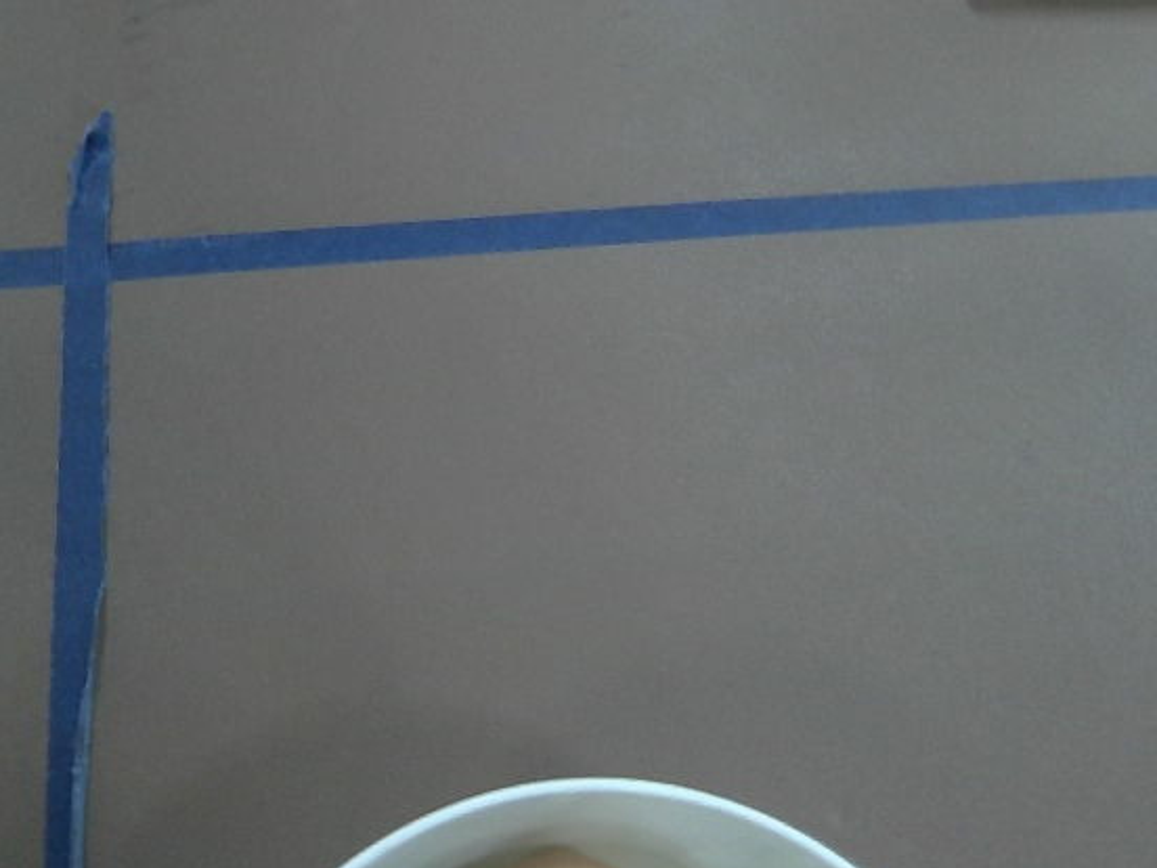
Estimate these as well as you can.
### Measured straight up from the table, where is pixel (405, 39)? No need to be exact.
0.00m

